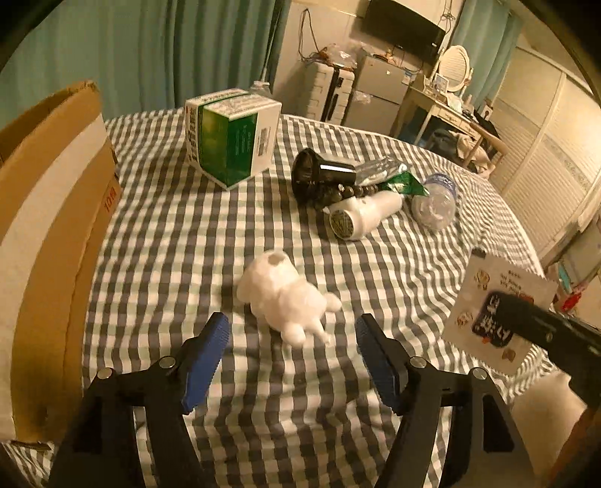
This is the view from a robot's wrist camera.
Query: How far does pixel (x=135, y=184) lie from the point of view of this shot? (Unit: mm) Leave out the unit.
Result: 218
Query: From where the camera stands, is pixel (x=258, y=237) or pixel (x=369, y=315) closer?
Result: pixel (x=369, y=315)
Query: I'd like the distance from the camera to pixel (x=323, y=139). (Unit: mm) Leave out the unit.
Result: 329
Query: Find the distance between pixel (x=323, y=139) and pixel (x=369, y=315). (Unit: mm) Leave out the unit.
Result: 307
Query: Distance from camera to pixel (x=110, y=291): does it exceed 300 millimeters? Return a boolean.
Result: false
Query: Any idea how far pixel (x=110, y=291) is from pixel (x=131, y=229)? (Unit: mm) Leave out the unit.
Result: 68
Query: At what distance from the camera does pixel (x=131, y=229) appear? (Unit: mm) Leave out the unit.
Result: 188
